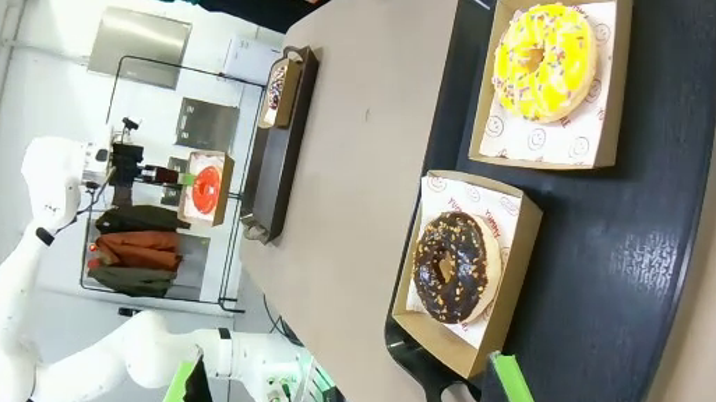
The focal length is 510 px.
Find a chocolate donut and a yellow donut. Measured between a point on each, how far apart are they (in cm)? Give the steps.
Chocolate donut: pixel (455, 274), depth ~ 39.4 cm
Yellow donut: pixel (546, 53), depth ~ 32.0 cm
Gap in the image plane ~ 16.7 cm
Depth gap = 39.4 - 32.0 = 7.4 cm
Total distance = sqrt(gap in the image plane**2 + depth gap**2) = sqrt(16.7**2 + 7.4**2) = 18.3 cm
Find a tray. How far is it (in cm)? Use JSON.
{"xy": [617, 235], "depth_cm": 29.3}
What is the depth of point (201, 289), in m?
4.518
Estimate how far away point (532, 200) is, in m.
0.372
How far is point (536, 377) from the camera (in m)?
0.338
